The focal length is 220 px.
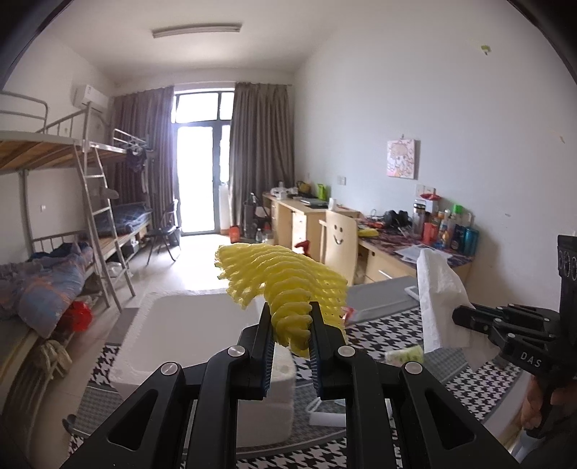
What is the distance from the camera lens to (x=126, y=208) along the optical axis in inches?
109.04

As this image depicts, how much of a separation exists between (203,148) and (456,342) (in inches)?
160.39

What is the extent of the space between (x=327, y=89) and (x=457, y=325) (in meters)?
3.04

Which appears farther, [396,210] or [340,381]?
[396,210]

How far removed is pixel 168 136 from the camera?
2.92 metres

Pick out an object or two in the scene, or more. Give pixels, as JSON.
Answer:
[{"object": "yellow ribbed foam fruit net", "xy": [281, 277]}]

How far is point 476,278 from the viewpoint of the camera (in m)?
0.94

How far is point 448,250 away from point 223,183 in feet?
11.69

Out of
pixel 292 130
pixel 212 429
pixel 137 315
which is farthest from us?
pixel 292 130

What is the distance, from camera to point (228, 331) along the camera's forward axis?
0.31 meters

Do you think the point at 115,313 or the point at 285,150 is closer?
the point at 115,313

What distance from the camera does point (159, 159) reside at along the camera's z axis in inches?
117.43

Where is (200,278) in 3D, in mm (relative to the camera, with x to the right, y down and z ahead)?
(-980, 296, 2271)

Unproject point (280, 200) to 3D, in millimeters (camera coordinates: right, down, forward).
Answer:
(-121, -640, 2740)

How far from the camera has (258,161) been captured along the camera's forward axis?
3.56 m

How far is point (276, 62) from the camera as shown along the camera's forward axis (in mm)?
2760

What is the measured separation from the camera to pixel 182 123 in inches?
121.12

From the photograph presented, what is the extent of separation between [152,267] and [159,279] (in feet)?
1.33
